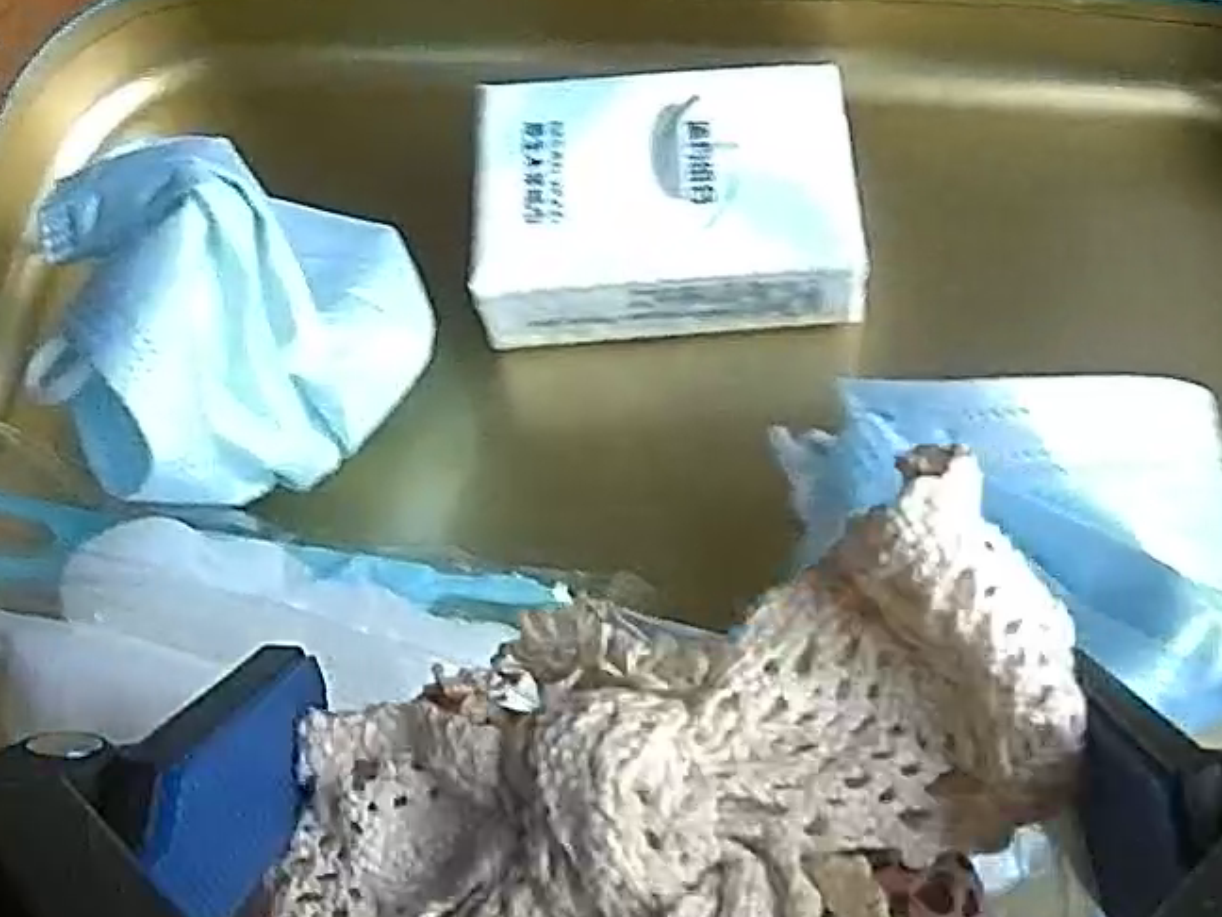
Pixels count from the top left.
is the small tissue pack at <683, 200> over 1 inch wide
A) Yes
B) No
A
